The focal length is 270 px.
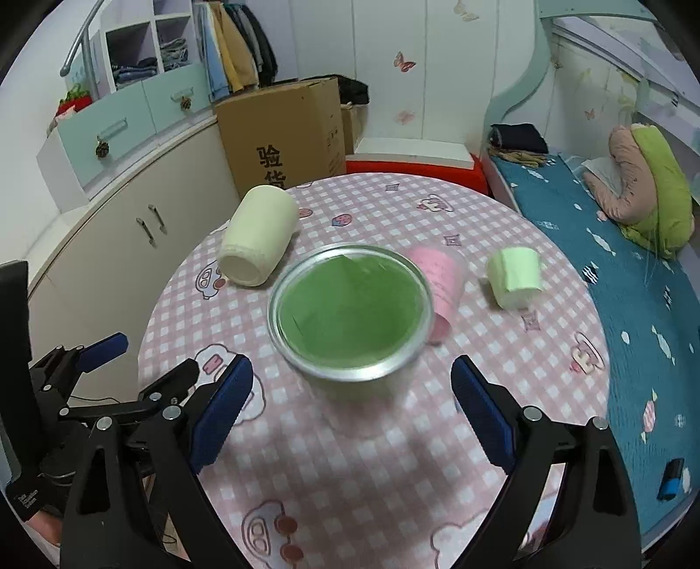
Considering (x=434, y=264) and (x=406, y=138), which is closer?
(x=434, y=264)

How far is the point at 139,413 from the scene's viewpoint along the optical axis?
0.296ft

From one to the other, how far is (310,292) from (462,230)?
28.5 cm

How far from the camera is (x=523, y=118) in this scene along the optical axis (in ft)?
3.68

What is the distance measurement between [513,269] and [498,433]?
0.19 meters

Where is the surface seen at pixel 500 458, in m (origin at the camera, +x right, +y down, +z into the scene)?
(0.047, 0.054, 0.061)

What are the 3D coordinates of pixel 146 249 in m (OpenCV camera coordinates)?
(-0.660, -0.117, 0.691)

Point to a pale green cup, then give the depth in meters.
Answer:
(515, 278), 0.215 meters

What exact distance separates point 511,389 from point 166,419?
0.795 ft

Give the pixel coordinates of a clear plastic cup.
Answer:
(350, 310)

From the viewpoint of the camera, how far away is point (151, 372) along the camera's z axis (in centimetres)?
22.5

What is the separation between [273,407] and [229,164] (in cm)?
113.7

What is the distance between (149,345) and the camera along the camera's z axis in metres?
0.25

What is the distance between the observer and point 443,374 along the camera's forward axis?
21.3 centimetres

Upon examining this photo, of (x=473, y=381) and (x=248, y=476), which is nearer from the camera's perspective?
(x=473, y=381)

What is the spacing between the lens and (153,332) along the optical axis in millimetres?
260

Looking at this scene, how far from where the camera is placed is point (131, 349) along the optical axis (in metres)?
0.65

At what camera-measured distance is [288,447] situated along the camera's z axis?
0.18m

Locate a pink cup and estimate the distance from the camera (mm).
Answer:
(440, 279), 210 mm

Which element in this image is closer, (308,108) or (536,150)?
(308,108)
